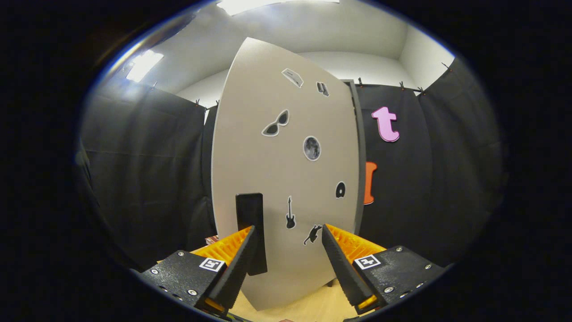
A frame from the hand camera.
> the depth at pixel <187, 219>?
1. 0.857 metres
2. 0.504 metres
1
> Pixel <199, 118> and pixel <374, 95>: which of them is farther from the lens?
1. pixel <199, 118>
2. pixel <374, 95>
1
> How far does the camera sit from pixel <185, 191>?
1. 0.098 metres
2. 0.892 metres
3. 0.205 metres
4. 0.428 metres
2
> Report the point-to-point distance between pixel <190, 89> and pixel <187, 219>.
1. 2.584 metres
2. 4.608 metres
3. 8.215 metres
1
